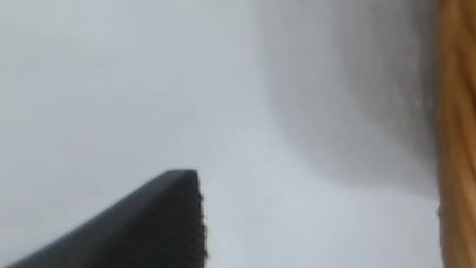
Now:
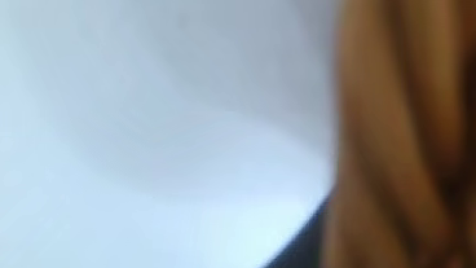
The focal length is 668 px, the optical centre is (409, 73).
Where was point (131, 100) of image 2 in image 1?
[247, 66]
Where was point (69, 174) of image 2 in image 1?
[186, 122]
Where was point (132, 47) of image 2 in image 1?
[258, 23]
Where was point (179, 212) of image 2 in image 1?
[260, 168]
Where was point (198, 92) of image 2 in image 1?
[297, 67]
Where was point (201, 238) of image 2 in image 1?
[271, 194]
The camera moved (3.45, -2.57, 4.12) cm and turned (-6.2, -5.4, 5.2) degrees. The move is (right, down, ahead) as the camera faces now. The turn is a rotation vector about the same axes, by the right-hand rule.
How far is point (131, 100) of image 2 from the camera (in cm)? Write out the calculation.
Match in image 1: (247, 66)
Lens distortion: small
With the camera's turn undone = (247, 66) rotated by (6.2, 5.4, -5.2) degrees = (308, 6)
Parallax in x = 308 - 131 = 177 px
Pixels from centre = 308 - 409 = -101 px
Depth = (focal length × move right - pixels from centre × move ahead) / parallax = (668 × 3.45 - (-101) × 4.12) / 177 = (2304.6 - (-416.12)) / 177 = 2720.72 / 177 = 15.4 cm
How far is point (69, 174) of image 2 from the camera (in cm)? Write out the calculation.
Match in image 1: (186, 122)
Lens distortion: small
With the camera's turn undone = (186, 122) rotated by (6.2, 5.4, -5.2) degrees = (257, 66)
Parallax in x = 257 - 69 = 188 px
Pixels from centre = 257 - 409 = -152 px
Depth = (focal length × move right - pixels from centre × move ahead) / parallax = (668 × 3.45 - (-152) × 4.12) / 188 = (2304.6 - (-626.24)) / 188 = 2930.84 / 188 = 15.6 cm
